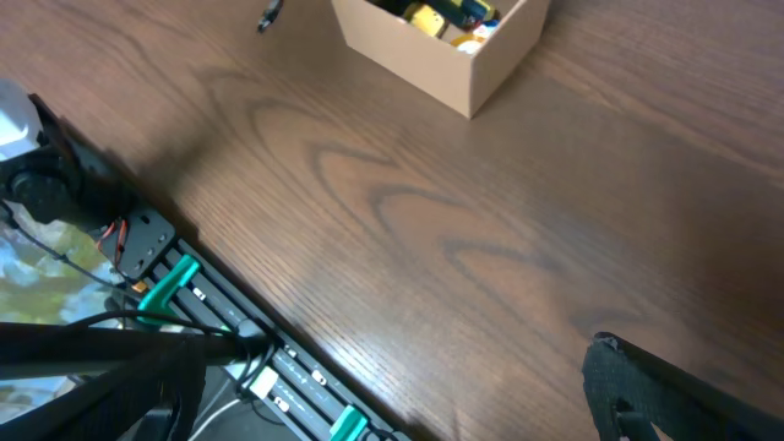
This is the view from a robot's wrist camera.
To point the jaws dead-on at the box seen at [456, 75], how much should they move horizontally and vertically in the gripper frame? Use mm. -> right: 65 and up: 37
What's the camera's distance to the box? Use mm. Number only. -> 395
